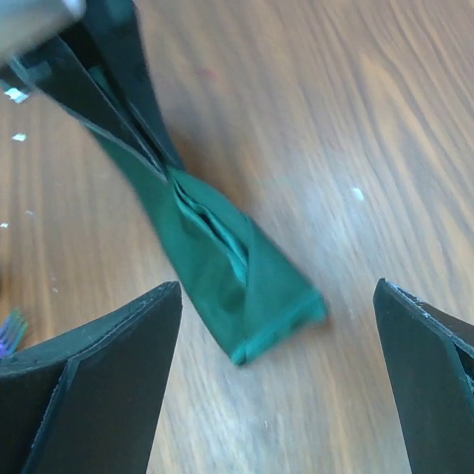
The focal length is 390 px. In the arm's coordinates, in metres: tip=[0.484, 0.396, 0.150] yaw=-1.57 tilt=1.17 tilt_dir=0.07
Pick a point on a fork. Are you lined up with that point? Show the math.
Fork: pixel (3, 345)
Going straight down, the gripper lands at: (303, 317)
Offset right in the image: about -0.244 m
Offset up in the image: about -0.017 m
Image right, in the arm's axes = (cos(yaw), sin(yaw)) = (cos(-1.57), sin(-1.57)) = (0.001, -1.000)
Image up, in the arm's axes = (-sin(yaw), cos(yaw)) = (1.000, 0.001)
Move = offset right * image right + offset up * image up = -0.244 * (0.001, -1.000) + (-0.017) * (1.000, 0.001) = (-0.017, 0.244) m
Goal = tip + move = (0.484, 0.396) + (-0.017, 0.244) = (0.467, 0.640) m
Length of the move = sqrt((-0.017)^2 + 0.244^2) = 0.245 m
Lined up (within 0.02 m)? 0.245 >= 0.02, so no
